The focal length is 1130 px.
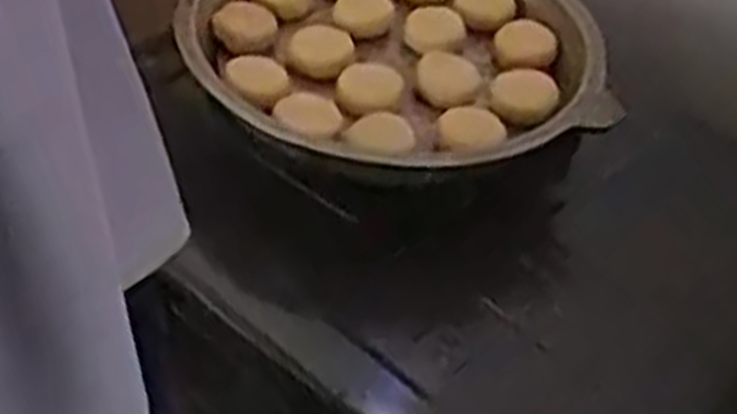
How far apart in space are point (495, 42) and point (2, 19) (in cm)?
54.3

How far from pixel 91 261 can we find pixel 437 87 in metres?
0.476

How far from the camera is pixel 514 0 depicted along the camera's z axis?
75.5 cm

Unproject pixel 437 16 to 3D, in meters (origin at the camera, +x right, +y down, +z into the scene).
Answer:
(0.045, -0.124, 0.739)

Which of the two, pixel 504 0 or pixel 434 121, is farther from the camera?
pixel 504 0

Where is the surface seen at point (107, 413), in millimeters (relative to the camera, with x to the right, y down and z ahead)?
(-64, 50, 276)

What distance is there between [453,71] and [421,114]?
2.17 inches

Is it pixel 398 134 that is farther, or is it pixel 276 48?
pixel 276 48

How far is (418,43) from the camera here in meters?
0.729

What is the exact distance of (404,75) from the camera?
0.703 metres

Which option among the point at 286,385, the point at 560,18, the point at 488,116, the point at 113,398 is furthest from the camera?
the point at 560,18

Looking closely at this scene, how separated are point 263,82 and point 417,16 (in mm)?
126

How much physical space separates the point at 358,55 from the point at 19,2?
50.6 cm

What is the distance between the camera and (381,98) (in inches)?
26.81

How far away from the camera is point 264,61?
68.1 cm

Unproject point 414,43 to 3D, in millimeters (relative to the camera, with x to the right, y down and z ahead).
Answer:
(30, -105, 730)

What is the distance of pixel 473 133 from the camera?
0.650 metres

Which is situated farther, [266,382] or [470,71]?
[470,71]

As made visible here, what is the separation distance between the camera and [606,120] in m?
0.672

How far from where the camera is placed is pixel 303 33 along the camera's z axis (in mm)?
726

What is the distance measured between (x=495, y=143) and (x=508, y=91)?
2.53 inches

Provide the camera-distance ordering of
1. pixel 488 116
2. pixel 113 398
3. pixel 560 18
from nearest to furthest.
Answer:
pixel 113 398, pixel 488 116, pixel 560 18

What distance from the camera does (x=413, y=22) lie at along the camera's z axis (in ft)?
2.426
